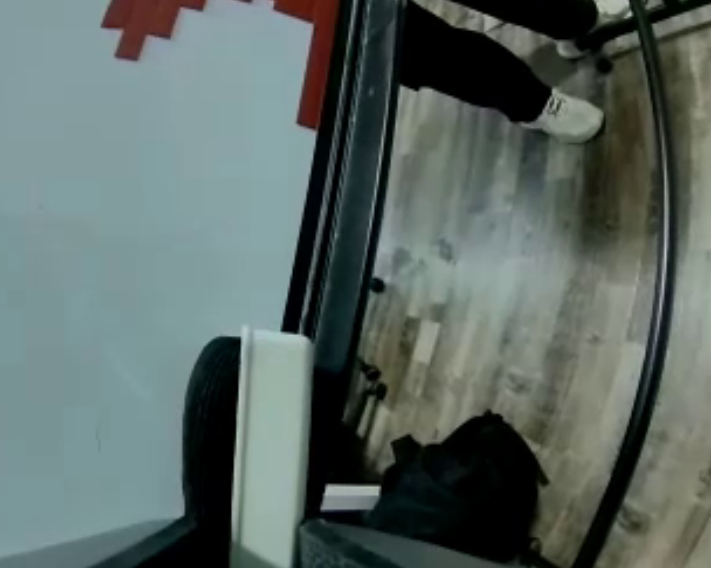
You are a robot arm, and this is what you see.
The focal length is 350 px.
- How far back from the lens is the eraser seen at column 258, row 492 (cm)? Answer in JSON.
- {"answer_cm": 8.2}
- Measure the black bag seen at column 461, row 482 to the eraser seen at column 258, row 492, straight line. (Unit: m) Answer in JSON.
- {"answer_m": 0.669}
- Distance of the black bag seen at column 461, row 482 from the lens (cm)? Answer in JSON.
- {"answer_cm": 62.3}
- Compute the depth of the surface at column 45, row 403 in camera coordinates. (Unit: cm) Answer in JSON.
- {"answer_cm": 9.2}
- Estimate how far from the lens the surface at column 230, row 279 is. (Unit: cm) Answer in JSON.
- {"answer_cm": 12.8}
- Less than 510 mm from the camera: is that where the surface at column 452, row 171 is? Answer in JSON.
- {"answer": false}
